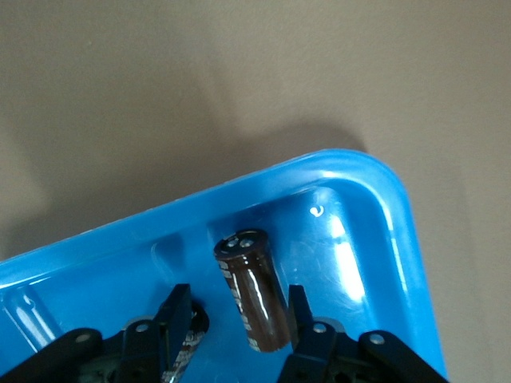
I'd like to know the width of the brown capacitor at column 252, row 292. 0.024 m or so.
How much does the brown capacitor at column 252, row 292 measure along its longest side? 0.065 m.
